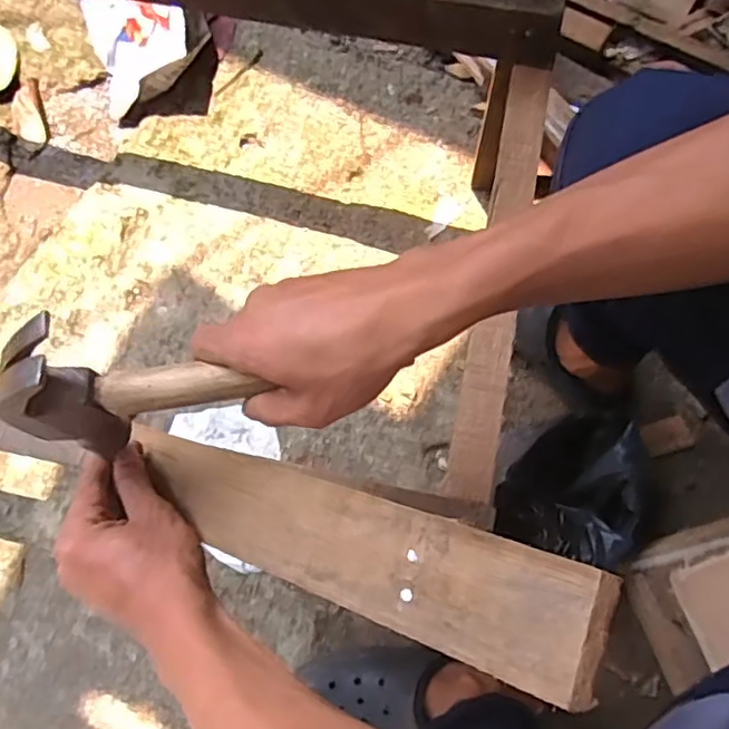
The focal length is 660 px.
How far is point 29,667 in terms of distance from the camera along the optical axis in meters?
0.747

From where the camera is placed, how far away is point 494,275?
0.968 ft

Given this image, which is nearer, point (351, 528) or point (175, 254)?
point (351, 528)

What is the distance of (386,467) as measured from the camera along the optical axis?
2.644 feet

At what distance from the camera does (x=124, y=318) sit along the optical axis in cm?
87.4

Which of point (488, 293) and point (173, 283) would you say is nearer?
point (488, 293)

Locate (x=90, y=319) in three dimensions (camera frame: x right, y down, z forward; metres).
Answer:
(-0.356, -0.059, 0.875)

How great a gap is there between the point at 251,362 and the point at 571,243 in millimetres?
159

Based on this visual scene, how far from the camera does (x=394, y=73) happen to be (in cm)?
94.4

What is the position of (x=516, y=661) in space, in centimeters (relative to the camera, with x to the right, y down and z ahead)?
(6.4, 12.4, 27.6)

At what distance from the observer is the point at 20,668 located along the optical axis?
0.749 m

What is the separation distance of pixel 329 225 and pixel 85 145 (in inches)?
15.33

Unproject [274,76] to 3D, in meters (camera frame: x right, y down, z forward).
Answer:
(-0.128, -0.413, 0.957)

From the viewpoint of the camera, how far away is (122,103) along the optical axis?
96.0 cm

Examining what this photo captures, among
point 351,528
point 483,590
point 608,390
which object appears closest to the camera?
point 483,590

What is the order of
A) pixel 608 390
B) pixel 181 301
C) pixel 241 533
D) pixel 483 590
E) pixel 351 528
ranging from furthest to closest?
pixel 181 301 > pixel 608 390 > pixel 241 533 > pixel 351 528 > pixel 483 590

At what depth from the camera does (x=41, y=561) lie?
2.586 ft

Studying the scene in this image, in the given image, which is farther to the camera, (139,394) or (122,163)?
(122,163)

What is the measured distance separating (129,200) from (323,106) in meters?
0.298

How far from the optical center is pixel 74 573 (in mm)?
379

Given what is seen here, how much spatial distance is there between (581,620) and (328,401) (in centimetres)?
14.8

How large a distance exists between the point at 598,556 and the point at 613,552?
0.088ft
